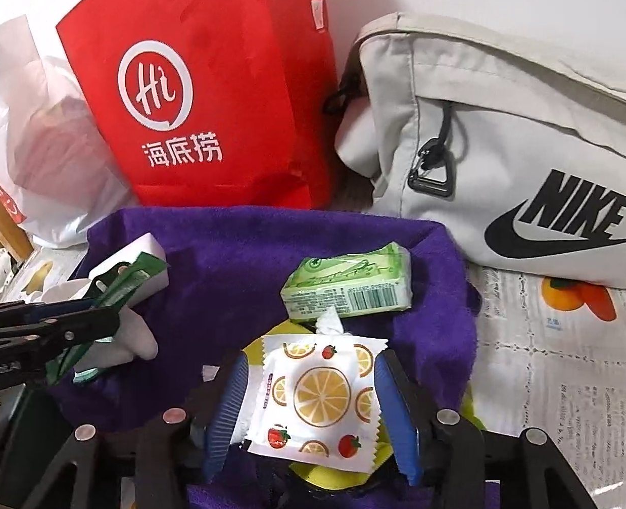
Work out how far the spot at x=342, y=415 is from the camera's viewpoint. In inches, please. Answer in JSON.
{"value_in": 4.9}
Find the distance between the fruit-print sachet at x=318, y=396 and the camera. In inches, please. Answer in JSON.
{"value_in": 5.2}
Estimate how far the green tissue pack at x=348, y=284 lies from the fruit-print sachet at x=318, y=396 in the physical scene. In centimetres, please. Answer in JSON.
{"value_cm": 6.4}
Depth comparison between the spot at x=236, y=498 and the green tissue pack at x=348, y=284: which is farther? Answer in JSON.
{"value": "green tissue pack at x=348, y=284"}
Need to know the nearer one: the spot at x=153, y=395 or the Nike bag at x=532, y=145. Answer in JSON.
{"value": "Nike bag at x=532, y=145"}
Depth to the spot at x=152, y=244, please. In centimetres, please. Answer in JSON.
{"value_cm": 24.7}
